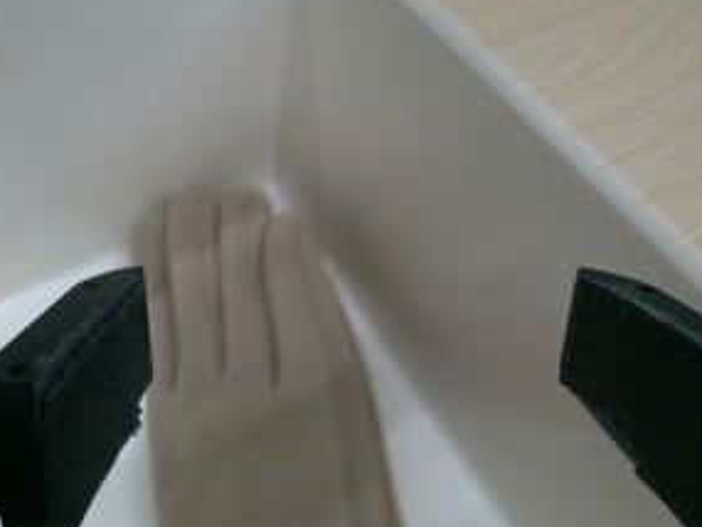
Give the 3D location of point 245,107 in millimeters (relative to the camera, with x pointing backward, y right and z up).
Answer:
(-239, -48, 71)

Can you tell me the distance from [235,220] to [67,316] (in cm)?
18.7

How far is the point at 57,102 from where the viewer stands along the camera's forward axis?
0.186m

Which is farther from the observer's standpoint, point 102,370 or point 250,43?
point 250,43

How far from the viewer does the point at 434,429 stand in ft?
0.760

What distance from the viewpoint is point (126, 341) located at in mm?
83

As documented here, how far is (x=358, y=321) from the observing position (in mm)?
250

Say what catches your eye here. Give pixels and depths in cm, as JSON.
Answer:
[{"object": "beige glove", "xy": [264, 363], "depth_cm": 22.9}]

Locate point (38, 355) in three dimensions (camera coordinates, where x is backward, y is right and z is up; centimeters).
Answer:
(-6.4, -3.9, -1.2)

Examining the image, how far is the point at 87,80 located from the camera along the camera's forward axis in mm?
187

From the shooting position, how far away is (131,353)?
0.280ft

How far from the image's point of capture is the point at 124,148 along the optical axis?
0.216 meters

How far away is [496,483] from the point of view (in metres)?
0.220

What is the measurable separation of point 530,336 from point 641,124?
0.237 meters

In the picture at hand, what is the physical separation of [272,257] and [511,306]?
0.114 m

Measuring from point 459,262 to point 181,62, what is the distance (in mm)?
133

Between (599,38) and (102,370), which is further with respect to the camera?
(599,38)

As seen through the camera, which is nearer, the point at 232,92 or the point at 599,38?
the point at 232,92
